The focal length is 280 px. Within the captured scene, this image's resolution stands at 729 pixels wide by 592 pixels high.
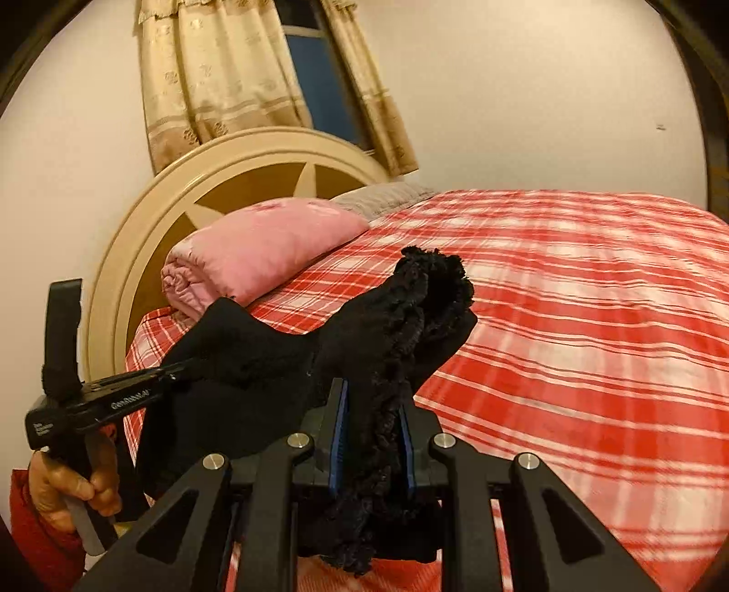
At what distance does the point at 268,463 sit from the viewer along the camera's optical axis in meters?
0.064

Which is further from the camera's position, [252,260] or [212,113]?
[212,113]

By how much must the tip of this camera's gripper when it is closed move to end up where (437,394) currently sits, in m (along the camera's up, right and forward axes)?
(-0.046, 0.071, 0.142)

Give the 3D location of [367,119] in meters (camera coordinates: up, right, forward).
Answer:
(1.206, 0.003, 1.455)

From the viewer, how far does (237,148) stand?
2.950 ft

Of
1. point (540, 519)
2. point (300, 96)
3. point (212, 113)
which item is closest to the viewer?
point (540, 519)

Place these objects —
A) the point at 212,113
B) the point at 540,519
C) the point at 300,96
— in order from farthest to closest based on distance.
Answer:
the point at 300,96 → the point at 212,113 → the point at 540,519

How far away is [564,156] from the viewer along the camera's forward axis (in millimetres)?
1205

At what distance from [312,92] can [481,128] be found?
1037 millimetres

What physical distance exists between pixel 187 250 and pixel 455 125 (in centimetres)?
165.1

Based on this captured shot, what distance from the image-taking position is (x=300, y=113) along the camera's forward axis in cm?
112.9

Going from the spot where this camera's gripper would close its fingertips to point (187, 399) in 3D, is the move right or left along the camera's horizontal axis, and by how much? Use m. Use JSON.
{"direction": "left", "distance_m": 0.145}

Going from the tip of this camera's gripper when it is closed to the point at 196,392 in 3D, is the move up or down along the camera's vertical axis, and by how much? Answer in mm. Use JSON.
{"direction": "down", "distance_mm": 28}

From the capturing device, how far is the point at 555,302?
34.2 centimetres

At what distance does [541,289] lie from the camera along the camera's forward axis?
14.77 inches

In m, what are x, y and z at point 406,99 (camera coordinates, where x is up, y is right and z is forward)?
(1.375, 0.259, 1.411)

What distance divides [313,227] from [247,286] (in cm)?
26.1

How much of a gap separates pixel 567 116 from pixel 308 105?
5.216 ft

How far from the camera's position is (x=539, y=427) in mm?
201

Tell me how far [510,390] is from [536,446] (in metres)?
0.070

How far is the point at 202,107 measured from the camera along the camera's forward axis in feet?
2.463

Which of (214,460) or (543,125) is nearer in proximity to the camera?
(214,460)

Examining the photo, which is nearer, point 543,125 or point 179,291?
point 179,291

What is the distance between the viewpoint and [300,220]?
2.297 ft

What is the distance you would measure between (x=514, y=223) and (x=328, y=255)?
0.518 metres

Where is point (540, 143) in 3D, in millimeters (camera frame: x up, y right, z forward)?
(1039, 1063, 1237)

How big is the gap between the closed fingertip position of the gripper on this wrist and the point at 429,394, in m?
0.165
